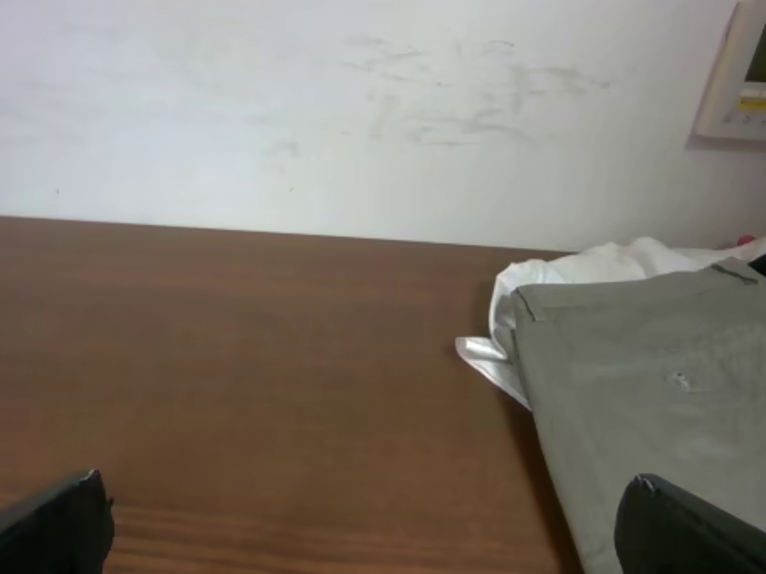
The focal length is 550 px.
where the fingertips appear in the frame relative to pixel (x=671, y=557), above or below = above
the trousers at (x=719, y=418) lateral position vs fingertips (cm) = right by 23
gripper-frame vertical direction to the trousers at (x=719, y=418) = down
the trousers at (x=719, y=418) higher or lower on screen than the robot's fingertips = higher
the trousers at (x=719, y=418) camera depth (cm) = 35
